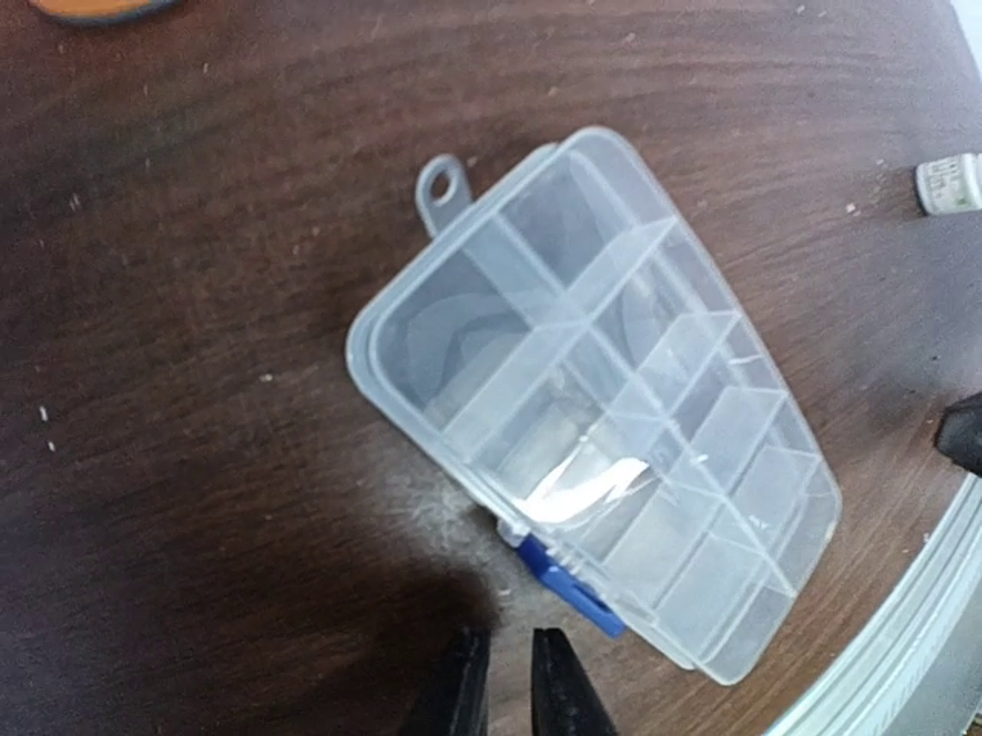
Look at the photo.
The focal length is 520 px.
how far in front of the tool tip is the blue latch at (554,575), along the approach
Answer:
Approximately 0.4 inches.
